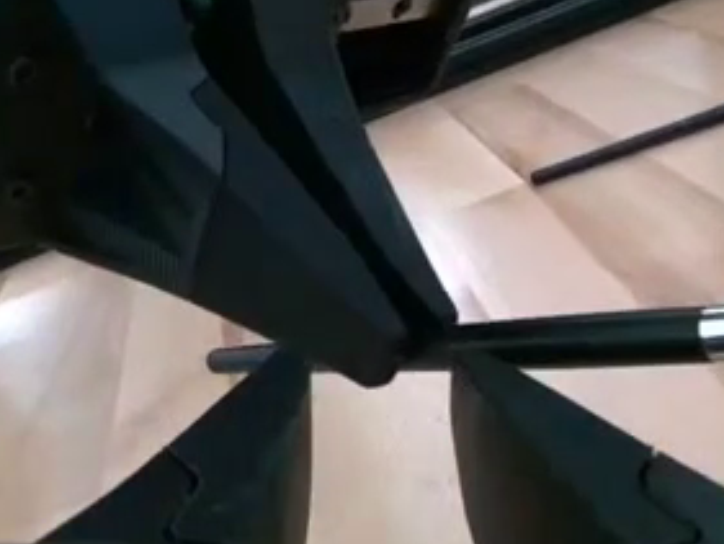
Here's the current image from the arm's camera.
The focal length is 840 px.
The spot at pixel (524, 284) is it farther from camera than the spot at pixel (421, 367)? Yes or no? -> yes
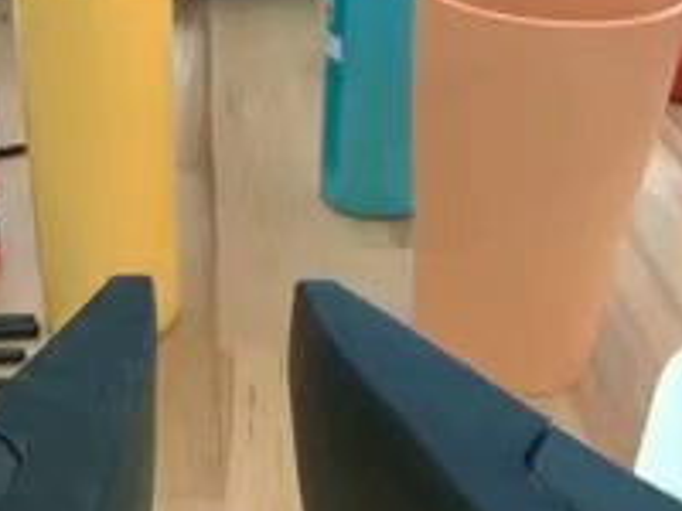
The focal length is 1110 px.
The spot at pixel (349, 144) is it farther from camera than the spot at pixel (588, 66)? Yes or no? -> yes
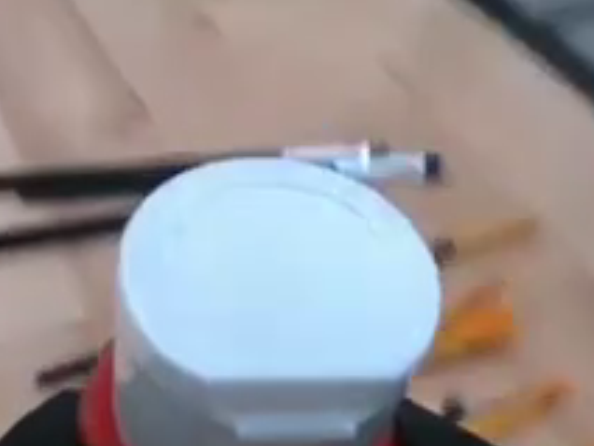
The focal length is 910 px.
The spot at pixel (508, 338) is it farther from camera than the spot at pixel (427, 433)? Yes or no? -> yes
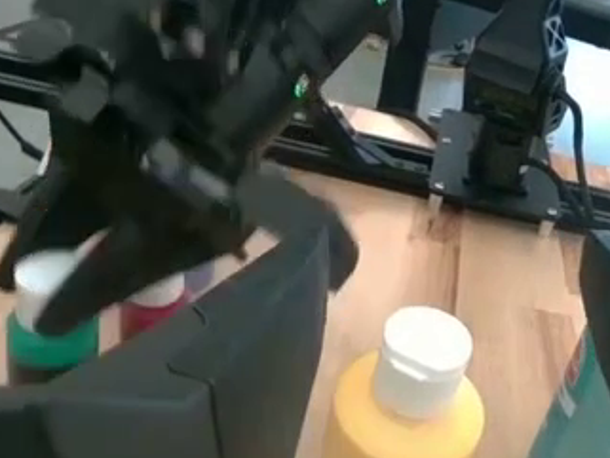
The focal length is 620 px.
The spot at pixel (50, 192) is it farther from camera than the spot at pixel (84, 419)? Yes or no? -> yes
